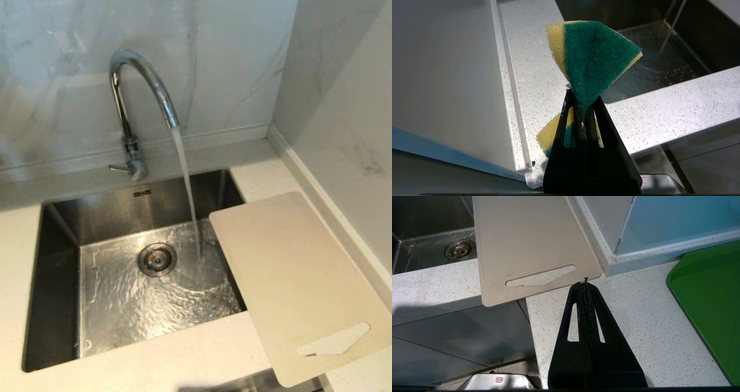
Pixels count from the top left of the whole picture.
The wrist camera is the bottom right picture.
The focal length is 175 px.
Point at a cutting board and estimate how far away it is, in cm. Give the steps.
Pixel: (527, 244)
Edges: (477, 251), (587, 240)
Span in pixels = sqrt((587 - 477)^2 + (251 - 240)^2) = 111 px
True span ≈ 25.5 cm
Distance from the camera = focal length * true span / span in pixels = 175 * 25.5 / 111 = 40.2 cm
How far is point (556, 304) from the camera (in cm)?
33.6
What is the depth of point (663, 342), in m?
0.299
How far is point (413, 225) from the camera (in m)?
0.666
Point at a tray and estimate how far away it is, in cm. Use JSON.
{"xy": [710, 299], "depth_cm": 34.3}
